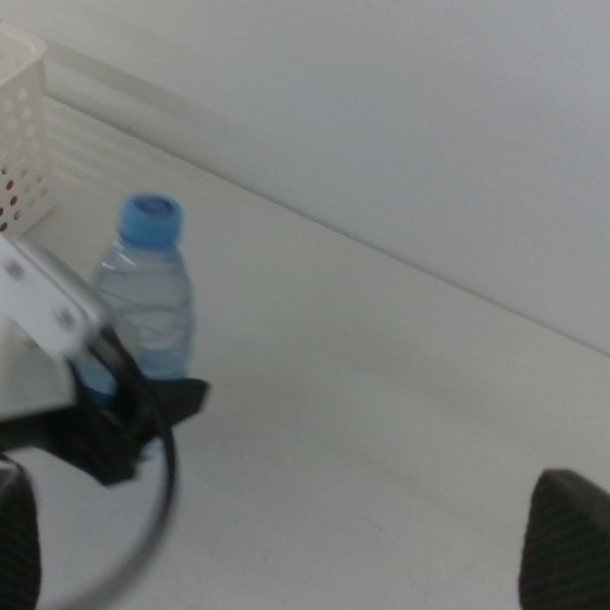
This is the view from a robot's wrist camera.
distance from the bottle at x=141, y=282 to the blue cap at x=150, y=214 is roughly 42 millimeters
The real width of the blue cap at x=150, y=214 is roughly 29 millimeters.
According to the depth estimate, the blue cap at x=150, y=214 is 378 millimeters from the camera.
